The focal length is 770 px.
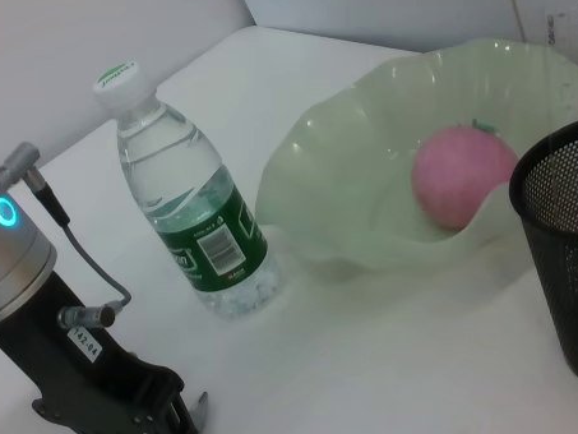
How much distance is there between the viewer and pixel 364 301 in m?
0.478

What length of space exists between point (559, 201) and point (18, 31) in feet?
2.097

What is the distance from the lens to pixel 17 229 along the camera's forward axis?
0.339 meters

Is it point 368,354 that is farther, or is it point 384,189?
point 384,189

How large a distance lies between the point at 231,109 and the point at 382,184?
0.271 m

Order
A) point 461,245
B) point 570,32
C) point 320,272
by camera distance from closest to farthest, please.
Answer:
point 570,32 < point 461,245 < point 320,272

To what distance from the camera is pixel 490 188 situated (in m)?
0.452

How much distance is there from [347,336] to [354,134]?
173 mm

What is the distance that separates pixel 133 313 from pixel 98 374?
0.672ft

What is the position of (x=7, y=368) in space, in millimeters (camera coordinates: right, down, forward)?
(-214, 115, 580)

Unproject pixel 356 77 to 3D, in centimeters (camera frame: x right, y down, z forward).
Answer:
(6.2, -13.0, 72.3)

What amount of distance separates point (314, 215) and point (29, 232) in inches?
9.13

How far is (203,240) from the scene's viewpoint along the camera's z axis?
476 mm

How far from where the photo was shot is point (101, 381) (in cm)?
36.8

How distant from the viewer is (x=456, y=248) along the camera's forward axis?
423 mm

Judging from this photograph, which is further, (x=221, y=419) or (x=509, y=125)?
(x=509, y=125)

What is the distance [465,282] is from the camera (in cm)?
45.7

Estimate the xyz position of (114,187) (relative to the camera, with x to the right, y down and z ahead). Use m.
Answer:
(-0.172, -0.030, 0.754)

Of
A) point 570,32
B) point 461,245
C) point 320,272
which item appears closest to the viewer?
point 570,32

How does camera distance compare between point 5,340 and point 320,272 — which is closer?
point 5,340

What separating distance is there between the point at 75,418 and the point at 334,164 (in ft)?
0.884

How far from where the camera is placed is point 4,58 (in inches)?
32.19

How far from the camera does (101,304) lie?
0.597m
